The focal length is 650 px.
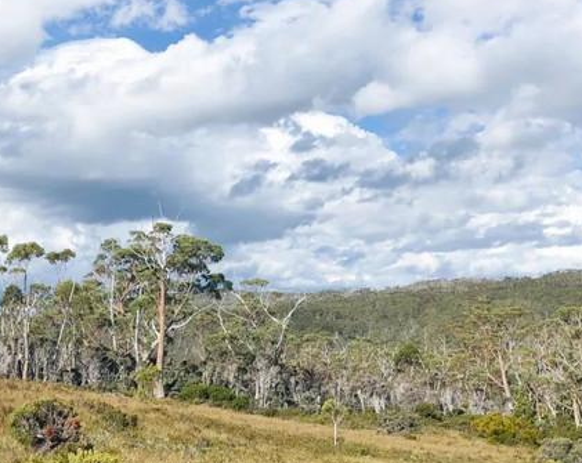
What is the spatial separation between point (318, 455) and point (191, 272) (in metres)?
25.0

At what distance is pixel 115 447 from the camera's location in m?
12.6

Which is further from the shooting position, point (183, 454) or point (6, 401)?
point (6, 401)

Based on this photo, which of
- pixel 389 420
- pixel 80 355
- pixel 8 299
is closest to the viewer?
pixel 389 420

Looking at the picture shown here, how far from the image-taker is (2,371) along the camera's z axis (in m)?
74.1

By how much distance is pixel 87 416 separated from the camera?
16872mm

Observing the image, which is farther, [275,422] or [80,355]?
[80,355]

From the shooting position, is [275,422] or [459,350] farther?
[459,350]

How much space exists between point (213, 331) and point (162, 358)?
4154cm

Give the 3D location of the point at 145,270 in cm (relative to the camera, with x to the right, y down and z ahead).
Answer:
(-958, 263, 4405)

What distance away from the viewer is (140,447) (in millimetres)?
13624

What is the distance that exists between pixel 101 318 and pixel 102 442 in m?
52.5

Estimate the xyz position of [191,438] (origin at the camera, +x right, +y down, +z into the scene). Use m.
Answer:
(-2.61, 5.47, 17.07)

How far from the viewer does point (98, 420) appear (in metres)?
16.7

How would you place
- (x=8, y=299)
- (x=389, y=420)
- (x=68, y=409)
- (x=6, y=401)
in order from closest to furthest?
(x=68, y=409)
(x=6, y=401)
(x=389, y=420)
(x=8, y=299)

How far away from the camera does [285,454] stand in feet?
59.3

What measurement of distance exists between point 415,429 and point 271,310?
2181 cm

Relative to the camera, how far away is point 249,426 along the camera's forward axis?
25403mm

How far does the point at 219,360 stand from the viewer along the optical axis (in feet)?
237

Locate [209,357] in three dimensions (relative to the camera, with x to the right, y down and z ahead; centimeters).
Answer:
(-919, 1434, 7404)

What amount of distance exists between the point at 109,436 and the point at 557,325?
51225mm

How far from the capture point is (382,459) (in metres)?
22.4

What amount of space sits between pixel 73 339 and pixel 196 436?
56.8 m
